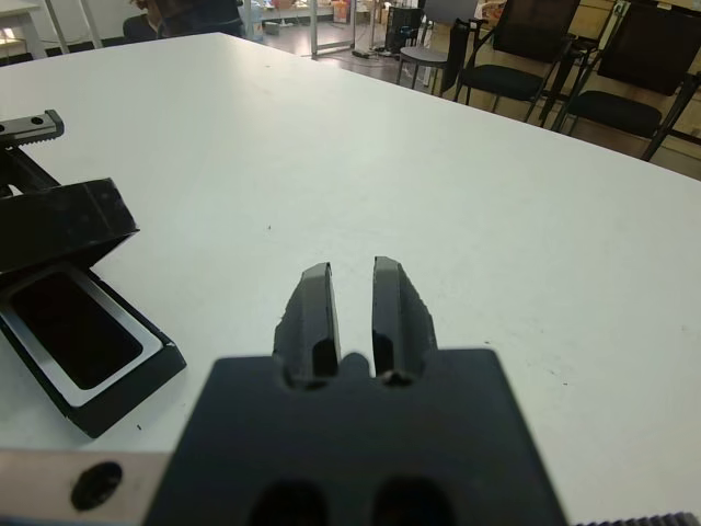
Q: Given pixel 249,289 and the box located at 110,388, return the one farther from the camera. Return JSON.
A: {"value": "pixel 249,289"}
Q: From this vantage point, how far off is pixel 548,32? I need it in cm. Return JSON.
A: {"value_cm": 228.7}
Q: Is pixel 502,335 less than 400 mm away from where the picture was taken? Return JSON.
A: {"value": true}
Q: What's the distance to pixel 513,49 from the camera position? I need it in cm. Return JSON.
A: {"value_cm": 249.0}
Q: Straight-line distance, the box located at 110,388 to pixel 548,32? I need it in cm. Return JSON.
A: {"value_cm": 316.8}
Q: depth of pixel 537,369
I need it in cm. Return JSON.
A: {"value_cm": 19.8}
